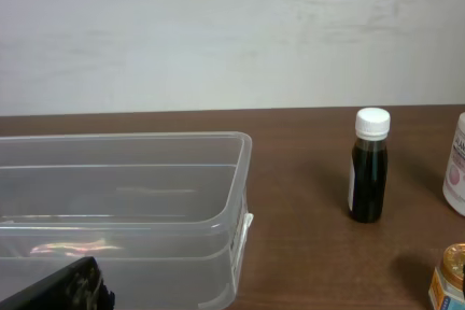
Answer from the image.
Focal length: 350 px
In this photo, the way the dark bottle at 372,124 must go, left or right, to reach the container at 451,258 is right.
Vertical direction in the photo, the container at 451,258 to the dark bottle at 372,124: up.
